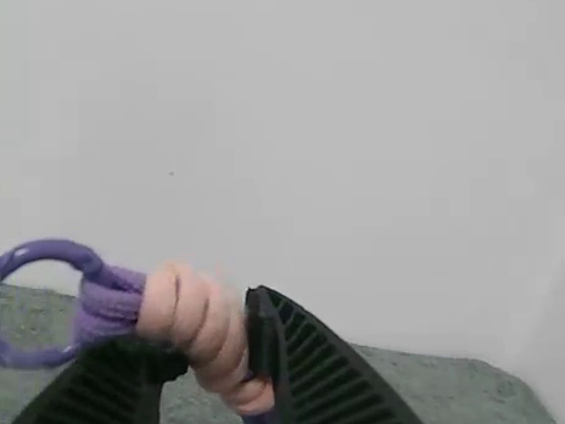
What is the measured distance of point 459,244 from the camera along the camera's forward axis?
1.982 feet

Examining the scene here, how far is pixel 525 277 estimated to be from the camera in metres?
0.647

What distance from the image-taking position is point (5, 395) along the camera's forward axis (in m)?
0.338

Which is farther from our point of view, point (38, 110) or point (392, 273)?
point (392, 273)

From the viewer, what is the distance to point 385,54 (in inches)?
20.17

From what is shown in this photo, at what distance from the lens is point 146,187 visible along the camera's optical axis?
47.0 cm

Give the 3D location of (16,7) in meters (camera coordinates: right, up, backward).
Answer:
(-0.195, 0.150, -0.395)

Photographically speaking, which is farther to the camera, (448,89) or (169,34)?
(448,89)

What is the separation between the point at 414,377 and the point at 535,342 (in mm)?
184

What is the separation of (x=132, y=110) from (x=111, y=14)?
0.075 m

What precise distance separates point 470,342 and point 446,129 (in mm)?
264

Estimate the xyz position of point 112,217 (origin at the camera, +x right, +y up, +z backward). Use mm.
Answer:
(-146, -5, -469)

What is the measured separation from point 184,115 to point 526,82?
350 mm

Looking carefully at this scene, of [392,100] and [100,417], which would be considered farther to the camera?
[392,100]

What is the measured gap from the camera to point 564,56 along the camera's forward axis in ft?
1.865

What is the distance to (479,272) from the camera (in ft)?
2.051

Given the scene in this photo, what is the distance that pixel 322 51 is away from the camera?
49.1 cm

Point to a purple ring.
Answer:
(28, 283)
